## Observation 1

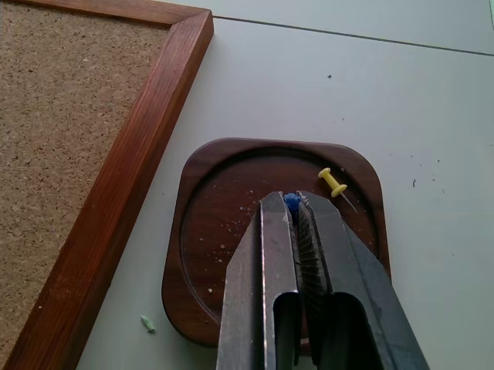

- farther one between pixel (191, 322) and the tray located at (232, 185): the tray located at (232, 185)
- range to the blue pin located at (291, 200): 91 mm
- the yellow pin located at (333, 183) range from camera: 138 mm
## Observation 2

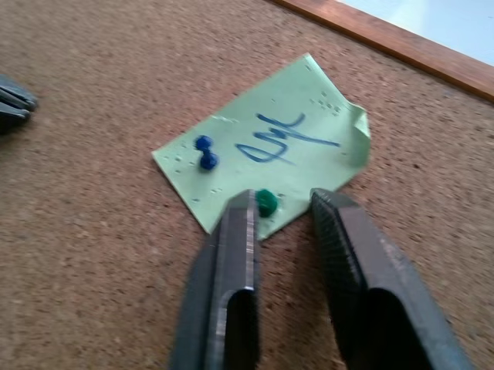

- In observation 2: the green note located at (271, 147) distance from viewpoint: 117 mm
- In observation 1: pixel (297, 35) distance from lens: 197 mm
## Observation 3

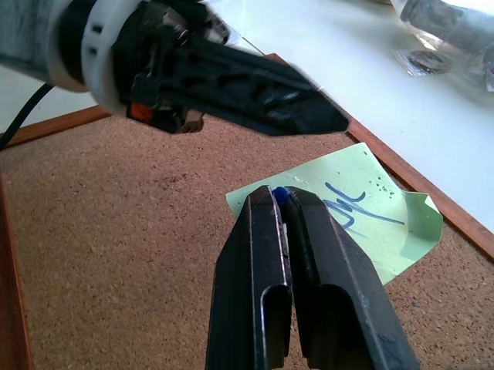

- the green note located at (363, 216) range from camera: 171 mm
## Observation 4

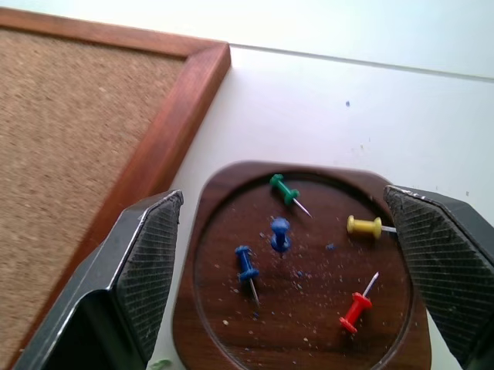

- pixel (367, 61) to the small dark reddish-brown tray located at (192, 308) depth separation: 80 mm
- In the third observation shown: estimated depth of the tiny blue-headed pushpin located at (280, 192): 92 mm
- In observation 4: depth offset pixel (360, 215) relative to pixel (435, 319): 63 mm
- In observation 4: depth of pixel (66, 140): 155 mm
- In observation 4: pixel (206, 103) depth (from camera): 172 mm
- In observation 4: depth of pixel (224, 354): 109 mm
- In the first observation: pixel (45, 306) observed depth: 115 mm
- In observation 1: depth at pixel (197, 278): 122 mm
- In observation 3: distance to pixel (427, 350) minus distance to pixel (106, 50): 46 mm
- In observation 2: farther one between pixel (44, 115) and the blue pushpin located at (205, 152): pixel (44, 115)
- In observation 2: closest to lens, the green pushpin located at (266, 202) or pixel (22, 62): the green pushpin located at (266, 202)
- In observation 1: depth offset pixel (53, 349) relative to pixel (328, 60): -80 mm
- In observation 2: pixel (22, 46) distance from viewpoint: 152 mm
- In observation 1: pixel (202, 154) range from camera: 146 mm
